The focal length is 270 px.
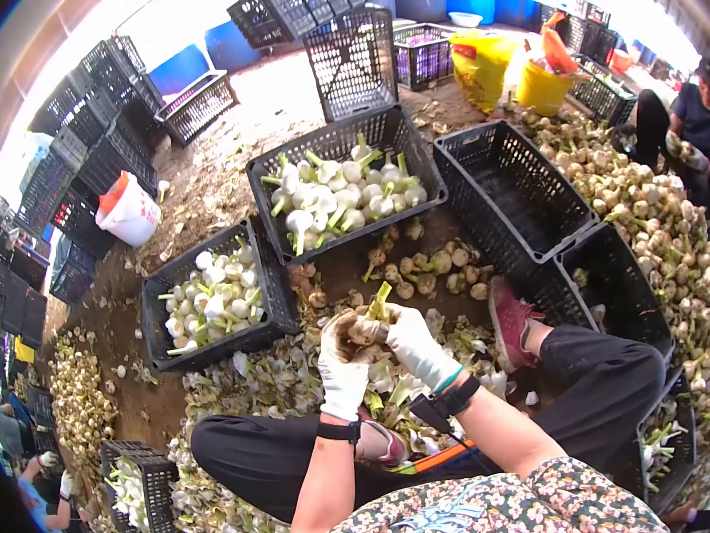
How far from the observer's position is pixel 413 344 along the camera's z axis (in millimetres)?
340

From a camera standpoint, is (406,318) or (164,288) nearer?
(406,318)

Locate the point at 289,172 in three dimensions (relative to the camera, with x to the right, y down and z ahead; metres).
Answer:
(-0.173, -0.247, 0.675)

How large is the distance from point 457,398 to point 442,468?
9.90 inches

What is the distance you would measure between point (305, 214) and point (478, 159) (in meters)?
0.62

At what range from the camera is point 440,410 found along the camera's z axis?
33.3 cm

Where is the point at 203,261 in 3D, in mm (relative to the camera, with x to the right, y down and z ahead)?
(-429, -18, 685)

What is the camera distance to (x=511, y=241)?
0.57 meters

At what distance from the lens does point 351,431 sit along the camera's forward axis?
333 mm

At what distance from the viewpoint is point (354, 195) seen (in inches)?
27.85

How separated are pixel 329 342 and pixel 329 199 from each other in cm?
40.6

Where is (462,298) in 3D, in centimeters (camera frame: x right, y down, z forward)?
(30.7, 9.1, 73.5)

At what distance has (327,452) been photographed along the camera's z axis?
30.7 cm

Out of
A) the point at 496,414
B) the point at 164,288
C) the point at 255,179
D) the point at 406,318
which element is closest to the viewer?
the point at 496,414

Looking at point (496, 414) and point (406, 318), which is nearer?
point (496, 414)

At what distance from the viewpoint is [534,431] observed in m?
0.25

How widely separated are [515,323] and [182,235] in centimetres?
114.5

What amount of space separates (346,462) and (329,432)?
53mm

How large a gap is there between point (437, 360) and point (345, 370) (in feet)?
0.41

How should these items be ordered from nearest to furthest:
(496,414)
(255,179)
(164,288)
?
1. (496,414)
2. (255,179)
3. (164,288)

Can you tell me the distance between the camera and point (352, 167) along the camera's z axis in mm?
733

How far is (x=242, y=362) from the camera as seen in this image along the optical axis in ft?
2.31
